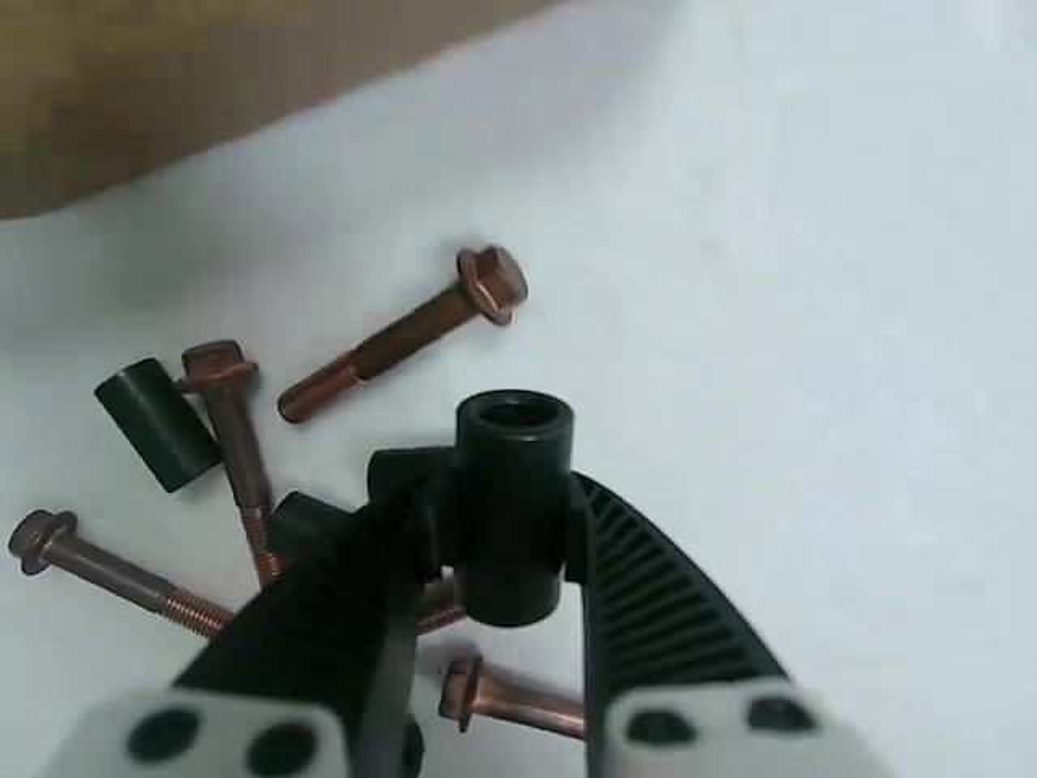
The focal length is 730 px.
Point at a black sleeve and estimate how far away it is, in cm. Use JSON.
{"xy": [516, 488], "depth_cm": 12.5}
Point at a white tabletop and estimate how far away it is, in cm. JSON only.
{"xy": [843, 243], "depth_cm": 16.2}
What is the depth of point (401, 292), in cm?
17.7
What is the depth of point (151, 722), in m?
0.07
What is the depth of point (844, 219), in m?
0.16
